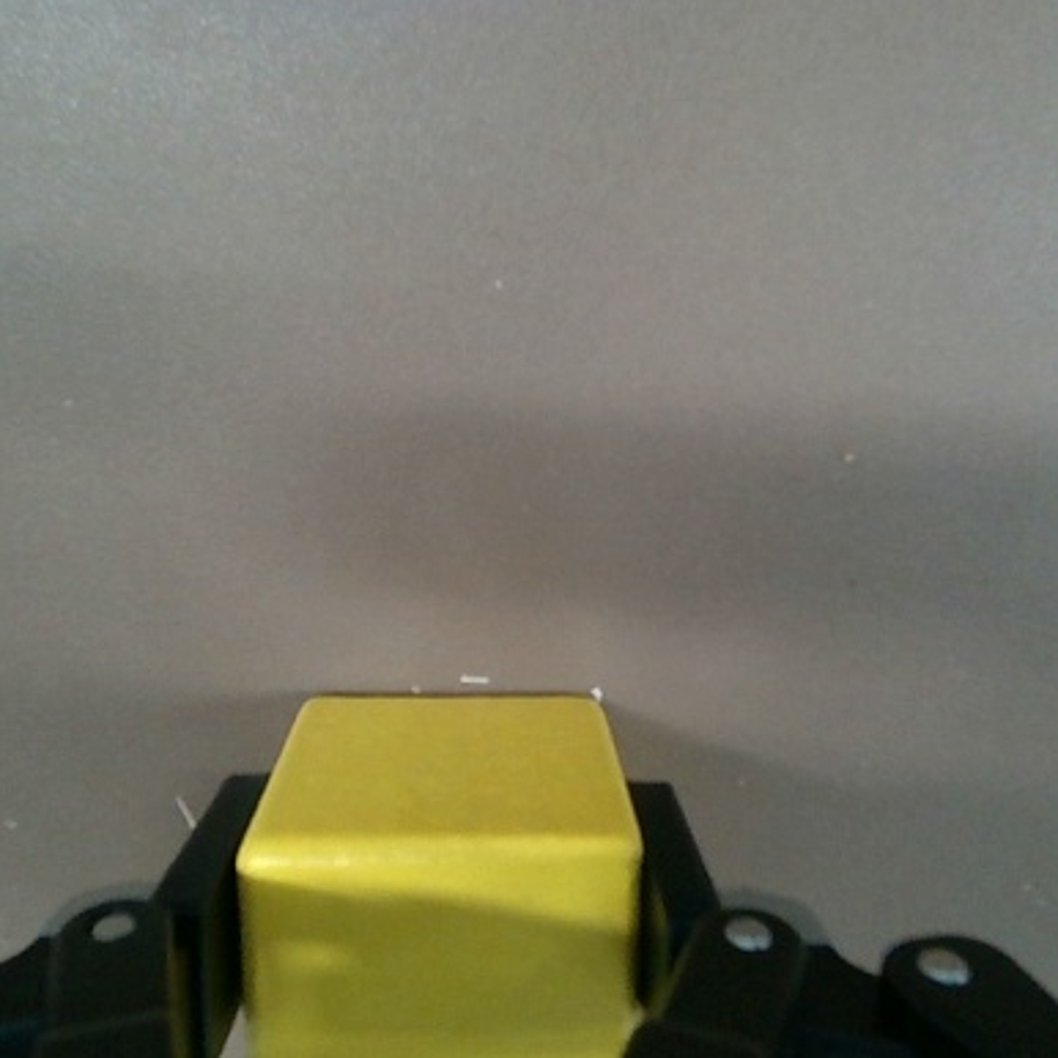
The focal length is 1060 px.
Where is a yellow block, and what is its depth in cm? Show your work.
Pixel: (439, 867)
Endpoints: (242, 901), (637, 901)
Span in pixels = 637 - 242 = 395 px
True span ≈ 4.6 cm
Depth = focal length · true span / span in pixels = 1060 · 4.6 / 395 = 12.3 cm
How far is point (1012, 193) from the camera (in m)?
0.157
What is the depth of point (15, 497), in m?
0.164
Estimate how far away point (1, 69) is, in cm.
15.2
